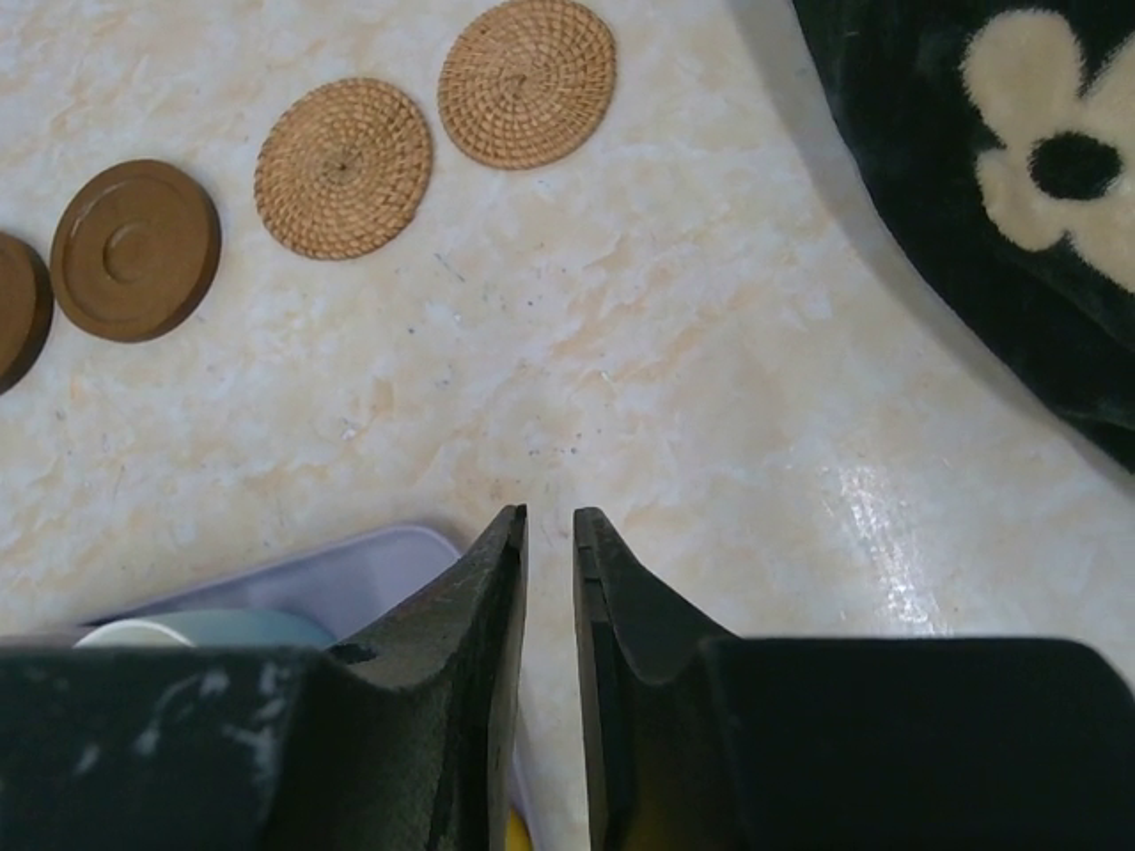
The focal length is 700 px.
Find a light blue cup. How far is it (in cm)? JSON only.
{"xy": [210, 628], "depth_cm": 27.0}
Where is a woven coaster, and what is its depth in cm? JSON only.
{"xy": [525, 87], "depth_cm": 36.7}
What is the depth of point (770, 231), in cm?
33.3
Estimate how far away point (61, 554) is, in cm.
39.3
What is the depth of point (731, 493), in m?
0.320
